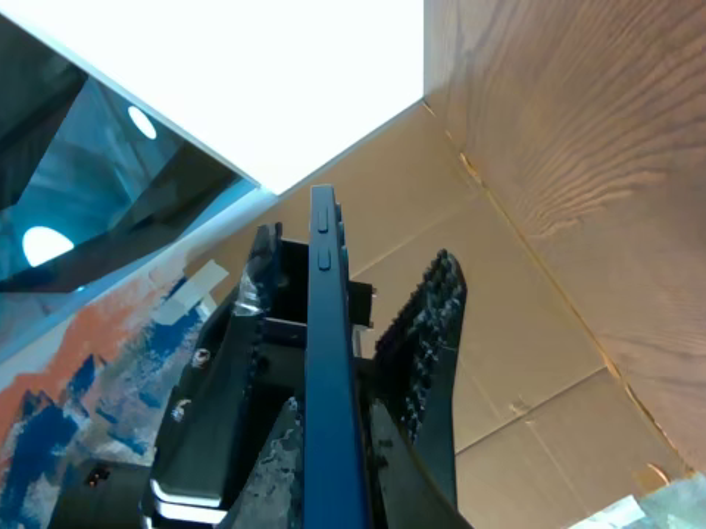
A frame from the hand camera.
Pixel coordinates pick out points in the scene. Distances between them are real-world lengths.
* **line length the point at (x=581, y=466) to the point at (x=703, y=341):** 470 mm.
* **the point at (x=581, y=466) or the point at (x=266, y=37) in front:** The point at (x=266, y=37).
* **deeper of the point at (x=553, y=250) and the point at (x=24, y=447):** The point at (x=24, y=447).
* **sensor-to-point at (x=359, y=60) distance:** 696 mm.
